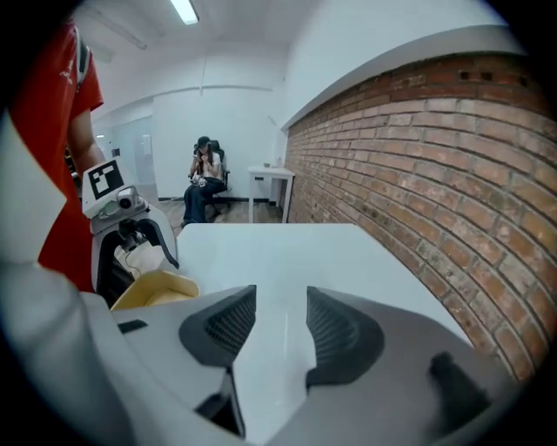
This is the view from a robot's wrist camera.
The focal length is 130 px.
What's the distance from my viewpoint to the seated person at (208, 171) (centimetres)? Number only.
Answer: 173.8
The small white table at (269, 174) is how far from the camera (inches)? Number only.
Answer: 64.5
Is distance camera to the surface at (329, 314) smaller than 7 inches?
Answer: yes
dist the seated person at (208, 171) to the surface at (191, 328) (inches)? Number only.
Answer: 84.6
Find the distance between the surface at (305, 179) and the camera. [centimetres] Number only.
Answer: 132.6
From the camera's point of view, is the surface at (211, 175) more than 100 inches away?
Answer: no
